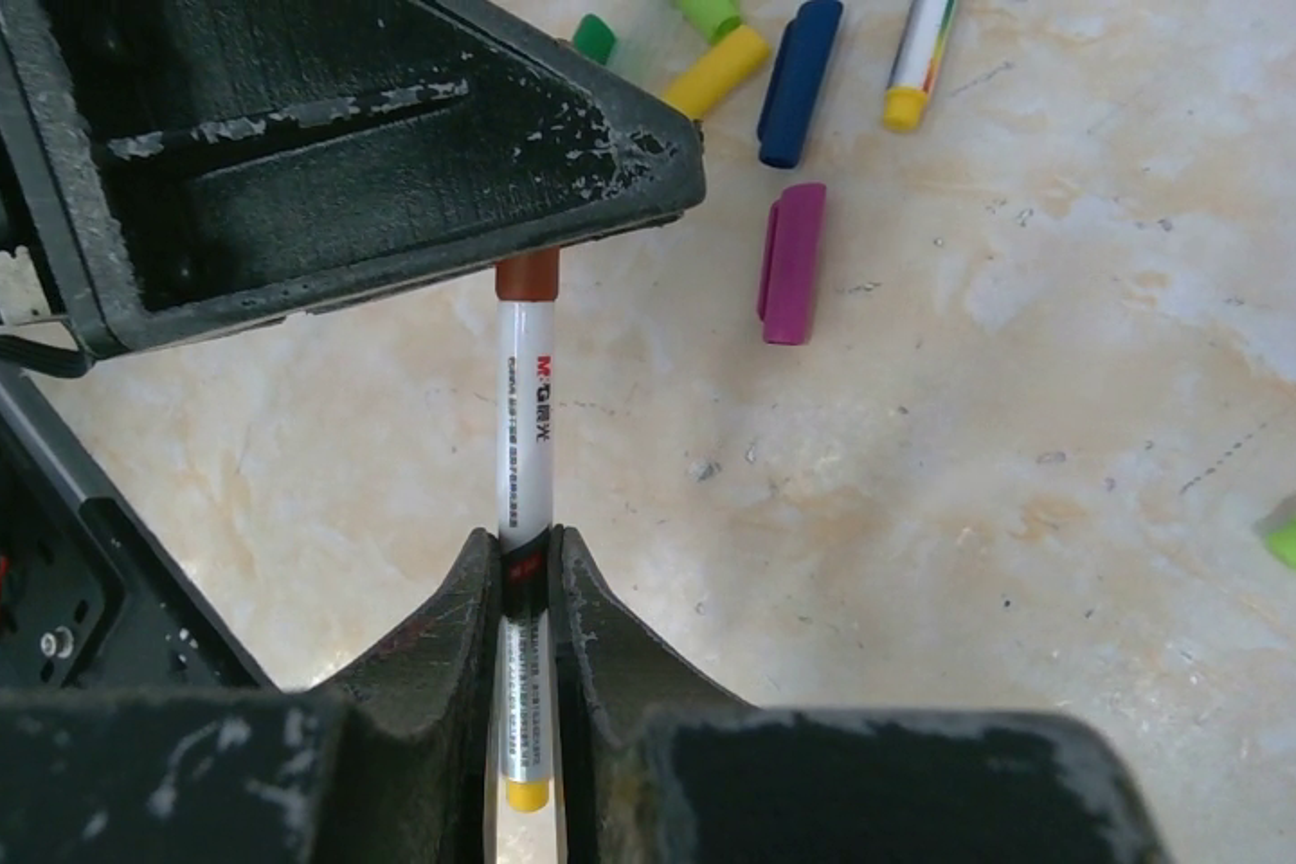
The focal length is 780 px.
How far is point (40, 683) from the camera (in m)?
0.338
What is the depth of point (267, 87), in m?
0.108
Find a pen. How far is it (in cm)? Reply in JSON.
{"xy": [915, 71], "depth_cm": 19.1}
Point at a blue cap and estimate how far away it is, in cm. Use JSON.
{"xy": [803, 53], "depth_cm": 20.2}
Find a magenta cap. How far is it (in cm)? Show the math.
Pixel: (789, 274)
Endpoints: (781, 344), (799, 185)
Apparent size = √((799 - 781)² + (344 - 185)²) = 160 px
Actual size ≈ 4.2 cm
Distance from the camera = focal length × actual size / apparent size = 780 × 4.2 / 160 = 20.5 cm
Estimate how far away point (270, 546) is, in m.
0.294
